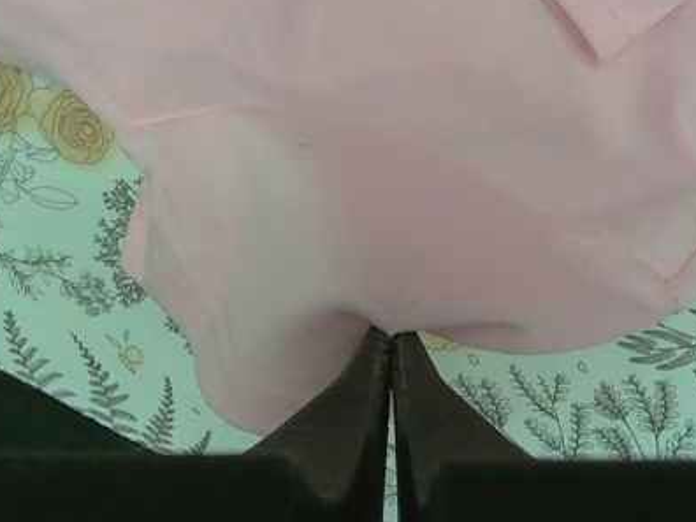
### How far away does the spot at pixel 347,130 sit from the point where this was shot?
around 0.206m

### For the spot at pixel 681,478 and the spot at pixel 213,197, whose distance to the camera is larger?
the spot at pixel 213,197

### Which is closer to where the photo was taken from, the spot at pixel 651,229 or the spot at pixel 311,420?
the spot at pixel 311,420

### Please report the distance between the lens and the spot at pixel 545,143.
around 0.203m

### Would you say the spot at pixel 317,88 sits under 0.14m away from the camera? Reply YES or NO.
NO

### Taking depth into account, what's the distance between the spot at pixel 545,143 and the spot at pixel 651,229?
around 0.040m

